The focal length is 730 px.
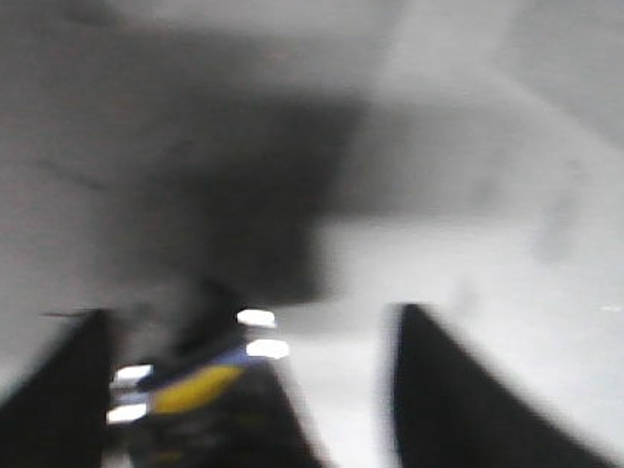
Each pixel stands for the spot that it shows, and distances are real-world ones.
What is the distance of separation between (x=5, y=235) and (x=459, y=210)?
9.4 cm

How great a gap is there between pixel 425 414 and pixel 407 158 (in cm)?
6.8

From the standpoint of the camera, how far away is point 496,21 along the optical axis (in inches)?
6.06

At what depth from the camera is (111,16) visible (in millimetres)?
137

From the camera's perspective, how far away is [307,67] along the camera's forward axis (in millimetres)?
147

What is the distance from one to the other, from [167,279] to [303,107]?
0.045 m

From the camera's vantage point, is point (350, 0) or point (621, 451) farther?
point (621, 451)

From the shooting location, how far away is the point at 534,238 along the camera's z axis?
164 millimetres

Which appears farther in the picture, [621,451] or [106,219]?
[621,451]

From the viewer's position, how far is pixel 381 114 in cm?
15.2

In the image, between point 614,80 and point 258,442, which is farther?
point 614,80

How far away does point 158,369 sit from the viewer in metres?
0.149

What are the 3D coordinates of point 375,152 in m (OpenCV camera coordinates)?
(0.013, -0.017, 0.154)

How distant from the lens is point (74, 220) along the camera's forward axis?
143 mm

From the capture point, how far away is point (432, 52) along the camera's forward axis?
0.499 ft

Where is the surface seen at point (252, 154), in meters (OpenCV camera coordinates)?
(-0.012, -0.016, 0.148)

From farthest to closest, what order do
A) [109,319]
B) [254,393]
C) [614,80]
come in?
1. [614,80]
2. [254,393]
3. [109,319]

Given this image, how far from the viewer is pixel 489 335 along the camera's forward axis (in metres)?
0.166

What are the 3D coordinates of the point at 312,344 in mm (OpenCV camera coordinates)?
(0, 24, 158)

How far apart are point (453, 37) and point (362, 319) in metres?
0.063

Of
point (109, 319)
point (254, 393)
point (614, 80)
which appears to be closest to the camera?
point (109, 319)

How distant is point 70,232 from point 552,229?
103mm
